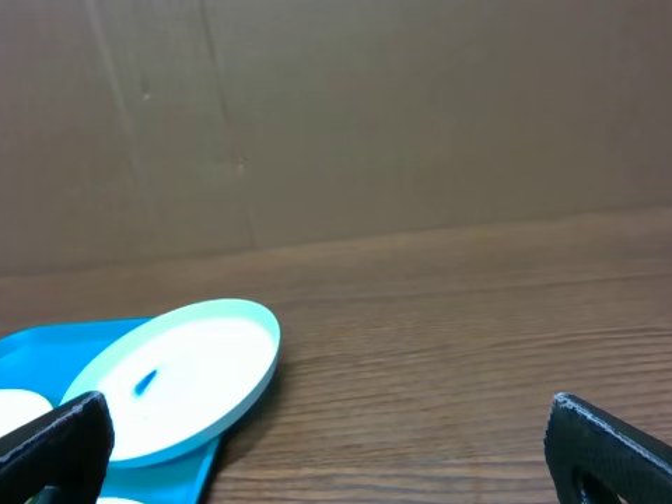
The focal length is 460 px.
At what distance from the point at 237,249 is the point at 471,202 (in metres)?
0.329

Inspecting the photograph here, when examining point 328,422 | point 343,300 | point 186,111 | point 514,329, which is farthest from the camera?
point 186,111

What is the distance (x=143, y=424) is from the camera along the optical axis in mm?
346

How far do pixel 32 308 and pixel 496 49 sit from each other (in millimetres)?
653

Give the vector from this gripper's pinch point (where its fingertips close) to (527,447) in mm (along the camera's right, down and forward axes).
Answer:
(126, 92, 201)

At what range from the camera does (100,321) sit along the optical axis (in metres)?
0.524

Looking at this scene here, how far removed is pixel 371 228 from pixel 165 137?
0.298 m

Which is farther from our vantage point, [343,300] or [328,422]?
[343,300]

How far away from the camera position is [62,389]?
41.3 centimetres

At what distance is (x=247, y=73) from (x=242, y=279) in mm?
253

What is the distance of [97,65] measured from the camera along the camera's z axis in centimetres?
55.6

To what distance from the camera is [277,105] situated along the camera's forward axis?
0.563m

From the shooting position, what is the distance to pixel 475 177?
0.584 m

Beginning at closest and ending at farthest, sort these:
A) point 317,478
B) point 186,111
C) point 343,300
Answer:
point 317,478, point 343,300, point 186,111

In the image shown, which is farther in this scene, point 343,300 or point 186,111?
point 186,111

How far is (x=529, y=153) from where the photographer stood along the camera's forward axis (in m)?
0.568

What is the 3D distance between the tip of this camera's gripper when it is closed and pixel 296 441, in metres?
0.254

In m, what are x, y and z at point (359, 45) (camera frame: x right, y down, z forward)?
(0.027, -0.241, 0.529)

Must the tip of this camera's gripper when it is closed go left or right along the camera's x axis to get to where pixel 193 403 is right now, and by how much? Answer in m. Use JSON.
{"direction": "left", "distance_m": 0.112}

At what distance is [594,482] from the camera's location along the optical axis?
0.082 m

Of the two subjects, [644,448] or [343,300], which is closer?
[644,448]

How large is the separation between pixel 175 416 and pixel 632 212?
0.587m

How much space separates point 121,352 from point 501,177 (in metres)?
0.482

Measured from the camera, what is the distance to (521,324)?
41.5 cm

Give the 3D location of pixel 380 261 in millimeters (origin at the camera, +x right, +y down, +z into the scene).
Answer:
(55, 11, 568)

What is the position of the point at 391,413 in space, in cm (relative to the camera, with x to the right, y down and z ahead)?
(4.1, 12.0, 33.9)

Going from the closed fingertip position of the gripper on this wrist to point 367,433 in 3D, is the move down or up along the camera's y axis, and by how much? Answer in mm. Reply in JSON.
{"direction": "down", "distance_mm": 95}
